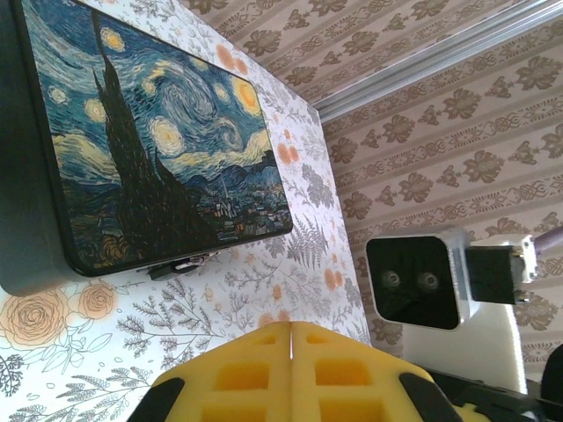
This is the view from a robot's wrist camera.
### What's the distance to the spot at 182,157 from the camera position, in inches?
about 10.3 in

### What's the as-the-crow-flies distance from the spot at 44,275 to the spot at 121,284, in inches?
about 4.0 in

### which of the spot at 325,341 and the spot at 44,275 does the camera see from farther away
the spot at 44,275

### Work out how far the spot at 157,94 is from the camera's viewpoint. Use inches.
about 10.1 in

### Give me the range from the camera to the spot at 121,284. Use inches.
about 11.2 in

### Distance from the spot at 182,157 to the spot at 233,234, in inches?
about 2.9 in

